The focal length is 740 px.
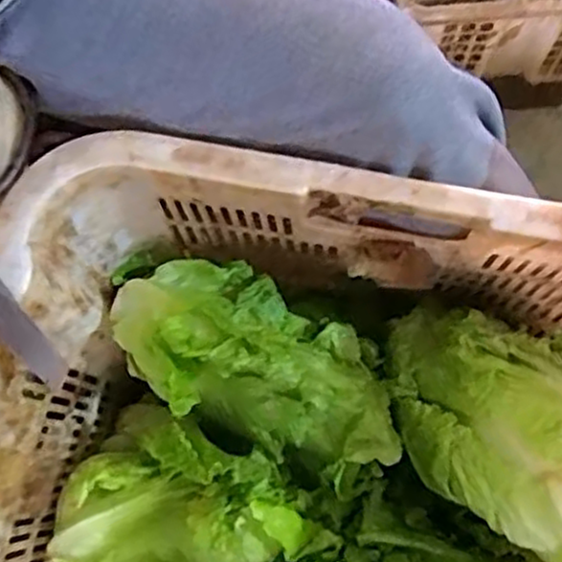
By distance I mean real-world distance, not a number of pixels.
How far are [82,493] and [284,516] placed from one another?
0.155m

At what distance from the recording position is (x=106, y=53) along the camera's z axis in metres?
0.459

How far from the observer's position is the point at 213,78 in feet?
1.472

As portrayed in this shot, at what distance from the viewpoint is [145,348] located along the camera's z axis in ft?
1.776

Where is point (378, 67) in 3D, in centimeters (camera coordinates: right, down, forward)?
(5.6, -12.2, 42.4)

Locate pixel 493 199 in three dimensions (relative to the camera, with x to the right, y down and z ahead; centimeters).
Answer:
(12.7, -4.9, 44.1)

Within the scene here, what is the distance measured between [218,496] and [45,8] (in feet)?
1.091

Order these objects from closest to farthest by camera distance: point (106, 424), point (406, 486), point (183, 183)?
point (183, 183) < point (406, 486) < point (106, 424)

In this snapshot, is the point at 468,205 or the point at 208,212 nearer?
the point at 468,205

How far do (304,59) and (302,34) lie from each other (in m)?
0.014

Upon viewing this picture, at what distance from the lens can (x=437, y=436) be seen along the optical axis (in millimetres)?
505

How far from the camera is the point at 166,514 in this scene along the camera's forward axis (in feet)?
1.721

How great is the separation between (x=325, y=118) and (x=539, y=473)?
255 mm

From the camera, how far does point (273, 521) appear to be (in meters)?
0.494

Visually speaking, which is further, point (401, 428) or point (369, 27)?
point (401, 428)

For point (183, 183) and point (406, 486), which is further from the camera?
point (406, 486)

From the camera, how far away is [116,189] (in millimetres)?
496

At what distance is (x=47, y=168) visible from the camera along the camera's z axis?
0.460 metres

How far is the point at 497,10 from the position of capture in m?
0.613

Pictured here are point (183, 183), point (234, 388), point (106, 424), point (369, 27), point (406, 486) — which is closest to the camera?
point (369, 27)

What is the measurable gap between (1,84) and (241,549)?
34.2cm

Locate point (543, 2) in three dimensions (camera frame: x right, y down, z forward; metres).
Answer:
(0.212, -0.225, 0.595)

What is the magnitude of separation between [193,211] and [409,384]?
19.7cm
